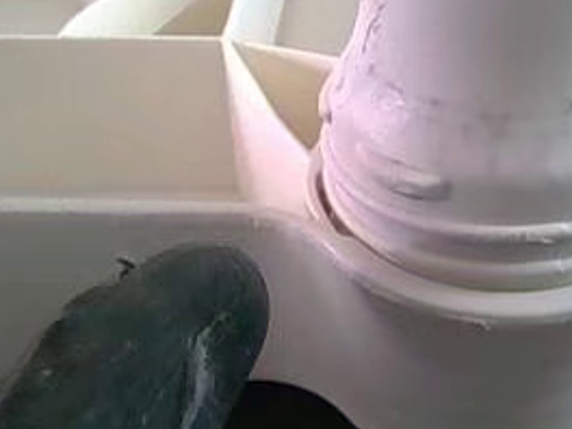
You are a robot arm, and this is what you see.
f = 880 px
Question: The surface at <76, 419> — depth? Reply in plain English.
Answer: Depth: 6.7 cm.

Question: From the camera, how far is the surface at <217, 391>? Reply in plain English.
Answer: 8.3 cm, roughly.

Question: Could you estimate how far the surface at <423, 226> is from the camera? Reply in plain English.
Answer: 10.2 cm, roughly.

